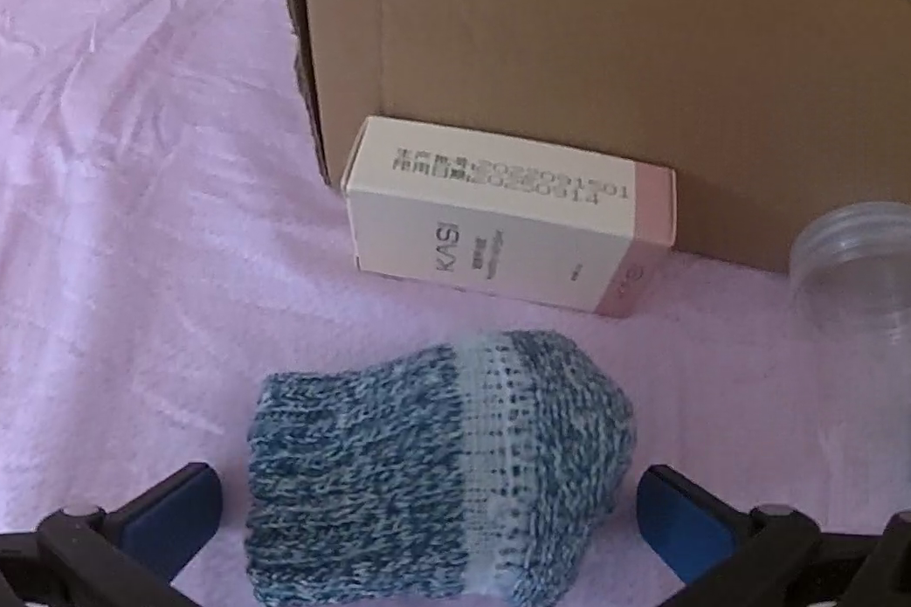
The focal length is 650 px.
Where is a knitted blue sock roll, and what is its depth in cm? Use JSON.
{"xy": [440, 472], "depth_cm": 12.0}
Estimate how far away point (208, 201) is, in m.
0.189
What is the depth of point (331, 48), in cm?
14.3
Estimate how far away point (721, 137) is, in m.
0.139
